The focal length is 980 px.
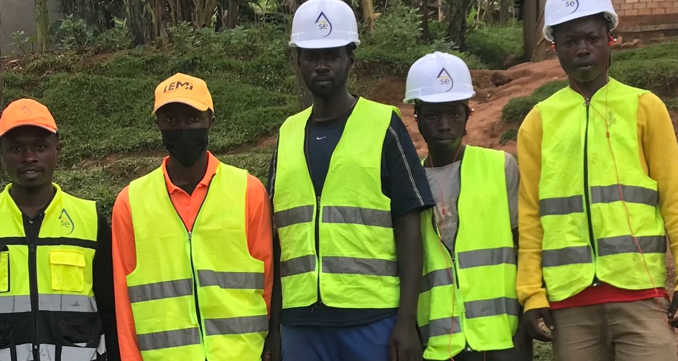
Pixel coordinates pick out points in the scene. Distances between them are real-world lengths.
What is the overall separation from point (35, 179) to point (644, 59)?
1113 centimetres

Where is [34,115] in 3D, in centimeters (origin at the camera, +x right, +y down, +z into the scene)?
(-108, -23, 342)

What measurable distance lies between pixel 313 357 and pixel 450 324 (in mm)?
484

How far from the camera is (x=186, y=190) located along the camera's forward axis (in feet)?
11.4

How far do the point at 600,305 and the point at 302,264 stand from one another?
3.33 ft

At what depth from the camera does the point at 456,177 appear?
3586 mm

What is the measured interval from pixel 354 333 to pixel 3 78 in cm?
1362

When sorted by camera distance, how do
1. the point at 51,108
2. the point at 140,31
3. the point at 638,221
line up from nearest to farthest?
the point at 638,221, the point at 51,108, the point at 140,31

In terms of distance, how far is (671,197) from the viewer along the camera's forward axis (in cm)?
337

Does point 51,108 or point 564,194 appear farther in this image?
point 51,108

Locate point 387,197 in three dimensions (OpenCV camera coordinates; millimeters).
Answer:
(166, 57, 3378)

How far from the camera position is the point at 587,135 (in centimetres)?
341

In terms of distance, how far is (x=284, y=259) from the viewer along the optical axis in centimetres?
343

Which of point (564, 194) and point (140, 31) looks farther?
point (140, 31)

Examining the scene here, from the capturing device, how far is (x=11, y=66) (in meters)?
16.2

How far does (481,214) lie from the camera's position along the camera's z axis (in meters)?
3.50

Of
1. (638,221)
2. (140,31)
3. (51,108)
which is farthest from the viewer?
(140,31)

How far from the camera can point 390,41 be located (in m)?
15.4

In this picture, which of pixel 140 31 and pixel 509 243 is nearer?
pixel 509 243

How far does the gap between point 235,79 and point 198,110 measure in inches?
435

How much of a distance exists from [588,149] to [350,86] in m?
10.6

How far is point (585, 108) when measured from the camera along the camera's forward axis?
3.45 metres

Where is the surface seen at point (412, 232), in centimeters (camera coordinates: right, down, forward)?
(25, 18, 335)
